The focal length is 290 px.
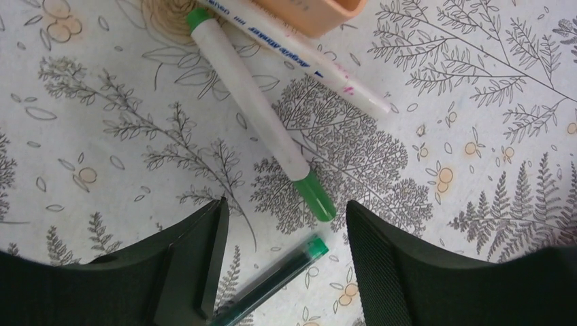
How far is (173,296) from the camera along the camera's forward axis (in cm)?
7.9

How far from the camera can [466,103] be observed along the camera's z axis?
181 millimetres

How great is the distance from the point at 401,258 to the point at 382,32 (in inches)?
5.09

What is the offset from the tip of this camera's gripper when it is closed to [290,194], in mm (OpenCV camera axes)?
(2, -3, 14)

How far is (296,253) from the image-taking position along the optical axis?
0.565 feet

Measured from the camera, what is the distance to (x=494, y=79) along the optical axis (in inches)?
7.17

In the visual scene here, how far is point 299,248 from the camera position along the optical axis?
172mm

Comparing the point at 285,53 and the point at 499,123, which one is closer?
the point at 285,53

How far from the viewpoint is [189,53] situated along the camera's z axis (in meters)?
0.137

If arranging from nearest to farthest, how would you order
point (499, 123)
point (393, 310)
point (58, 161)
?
point (393, 310)
point (58, 161)
point (499, 123)

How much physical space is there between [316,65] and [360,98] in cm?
2.9

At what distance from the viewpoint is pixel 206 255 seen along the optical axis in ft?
0.355

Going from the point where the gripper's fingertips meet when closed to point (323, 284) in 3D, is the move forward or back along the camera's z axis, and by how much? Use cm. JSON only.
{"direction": "forward", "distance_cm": 3.2}

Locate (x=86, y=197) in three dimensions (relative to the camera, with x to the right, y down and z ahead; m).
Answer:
(-0.097, 0.015, 0.138)

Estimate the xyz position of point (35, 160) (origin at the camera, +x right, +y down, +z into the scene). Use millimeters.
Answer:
(-114, -2, 130)

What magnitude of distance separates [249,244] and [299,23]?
4.66 inches

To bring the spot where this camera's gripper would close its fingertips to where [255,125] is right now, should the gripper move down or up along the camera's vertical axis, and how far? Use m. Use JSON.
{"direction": "up", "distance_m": 0.039}

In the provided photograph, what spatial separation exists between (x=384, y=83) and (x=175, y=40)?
0.364 ft

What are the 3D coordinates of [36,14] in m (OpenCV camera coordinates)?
(-0.104, -0.062, 0.119)

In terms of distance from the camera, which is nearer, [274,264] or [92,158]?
[92,158]

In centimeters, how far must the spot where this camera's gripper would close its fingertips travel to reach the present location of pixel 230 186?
3.1

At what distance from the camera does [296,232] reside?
0.169 meters

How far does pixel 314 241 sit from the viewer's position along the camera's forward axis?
0.559 ft

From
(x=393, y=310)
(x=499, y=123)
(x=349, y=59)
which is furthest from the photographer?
(x=499, y=123)

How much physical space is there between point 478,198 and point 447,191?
0.028 meters

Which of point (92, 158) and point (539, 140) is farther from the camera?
point (539, 140)

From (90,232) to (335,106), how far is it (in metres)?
0.140
